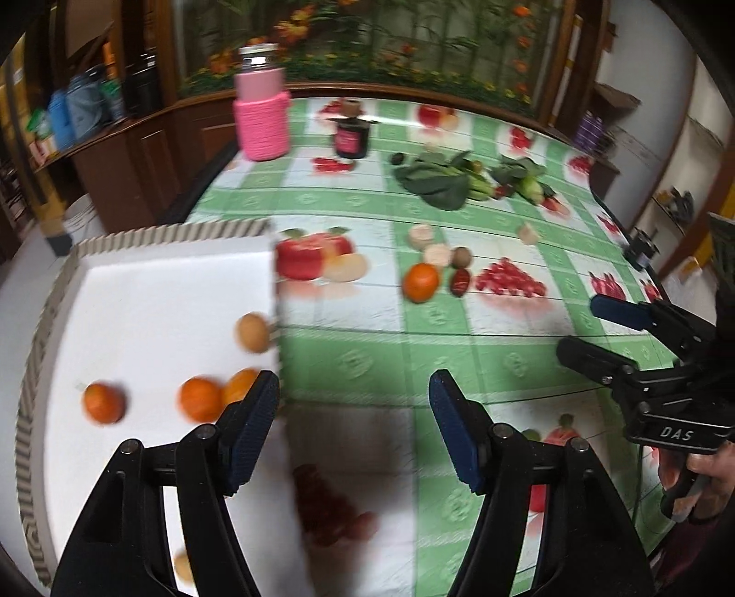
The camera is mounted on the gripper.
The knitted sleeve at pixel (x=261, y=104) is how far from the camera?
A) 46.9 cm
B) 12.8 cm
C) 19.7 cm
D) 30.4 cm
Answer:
D) 30.4 cm
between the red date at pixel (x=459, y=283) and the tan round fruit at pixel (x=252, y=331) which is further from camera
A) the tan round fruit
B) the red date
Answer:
B) the red date
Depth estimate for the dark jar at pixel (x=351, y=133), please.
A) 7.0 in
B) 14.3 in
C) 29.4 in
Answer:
B) 14.3 in
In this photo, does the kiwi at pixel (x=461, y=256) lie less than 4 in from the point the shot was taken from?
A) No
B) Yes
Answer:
A) No
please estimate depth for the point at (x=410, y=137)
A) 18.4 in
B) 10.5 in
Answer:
A) 18.4 in
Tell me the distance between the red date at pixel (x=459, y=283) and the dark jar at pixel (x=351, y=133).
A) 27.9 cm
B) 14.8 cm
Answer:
A) 27.9 cm
